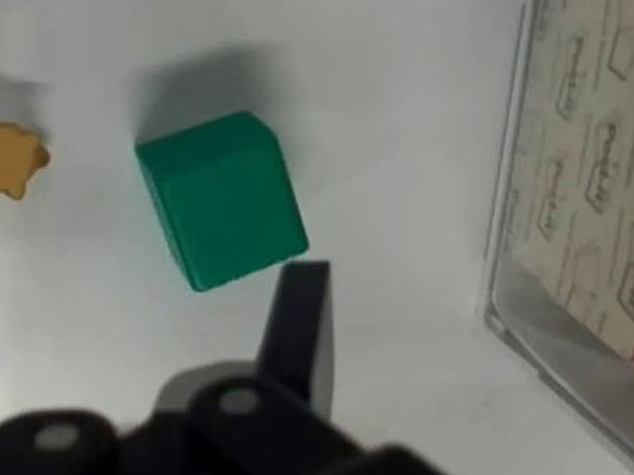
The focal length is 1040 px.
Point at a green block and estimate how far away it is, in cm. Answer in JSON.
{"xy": [219, 185], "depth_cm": 23.8}
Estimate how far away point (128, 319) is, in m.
0.268
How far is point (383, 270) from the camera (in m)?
0.293
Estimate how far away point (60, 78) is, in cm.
24.4
